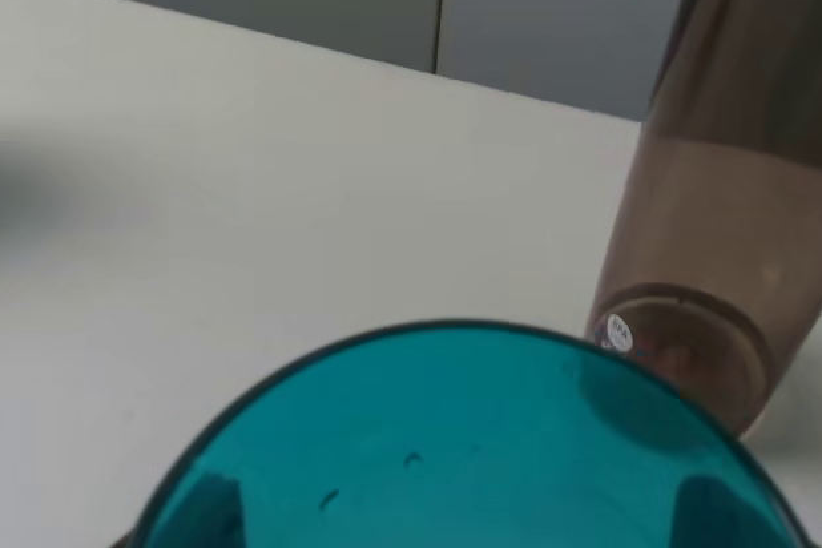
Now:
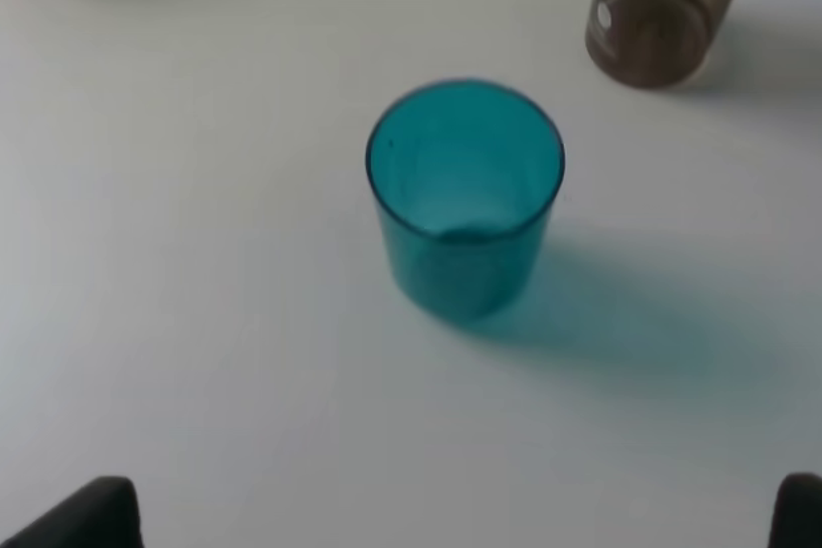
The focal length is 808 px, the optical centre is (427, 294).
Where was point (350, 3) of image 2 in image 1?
[294, 343]
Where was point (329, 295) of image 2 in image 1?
out of view
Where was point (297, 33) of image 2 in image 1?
[207, 388]
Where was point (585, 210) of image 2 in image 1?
out of view
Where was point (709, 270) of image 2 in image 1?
out of view
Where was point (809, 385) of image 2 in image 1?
out of view
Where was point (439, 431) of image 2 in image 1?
out of view
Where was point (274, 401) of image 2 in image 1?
out of view
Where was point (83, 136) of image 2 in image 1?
out of view
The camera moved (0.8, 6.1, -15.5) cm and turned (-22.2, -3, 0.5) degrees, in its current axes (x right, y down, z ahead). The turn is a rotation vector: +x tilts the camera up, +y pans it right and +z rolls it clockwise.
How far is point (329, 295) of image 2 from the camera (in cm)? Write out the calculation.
Match in image 1: out of view, so can't triangulate
Depth ≈ 36.9 cm
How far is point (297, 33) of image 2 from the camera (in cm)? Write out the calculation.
Match in image 1: (207, 388)
Lens distortion: small
Without the rotation = (207, 388) rotated by (22.2, 3, -0.5) degrees = (246, 72)
Parallax in x = 246 - 297 = -51 px
Pixels from centre = 246 - 427 = -181 px
Depth = (focal length × move right - pixels from centre × move ahead) / parallax = (808 × 0.8 - (-181) × (-15.5)) / (-51) = (646.4 - 2805.5) / (-51) = -2159.1 / (-51) = 42.3 cm
